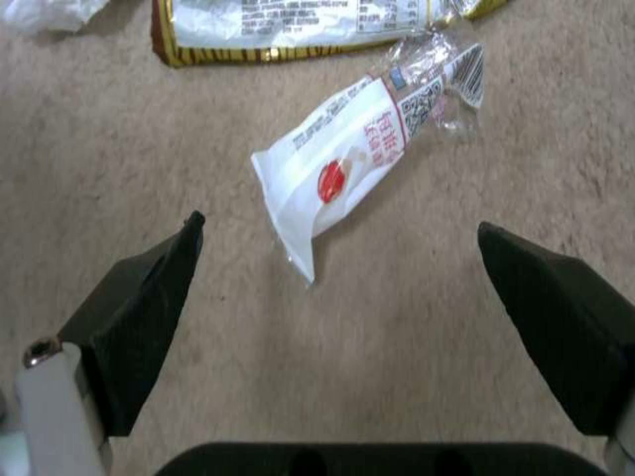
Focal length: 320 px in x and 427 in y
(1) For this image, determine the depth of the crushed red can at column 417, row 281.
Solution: I don't see the crushed red can anywhere in the frame.
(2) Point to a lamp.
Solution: I can't tell, because I don't see any lamp.
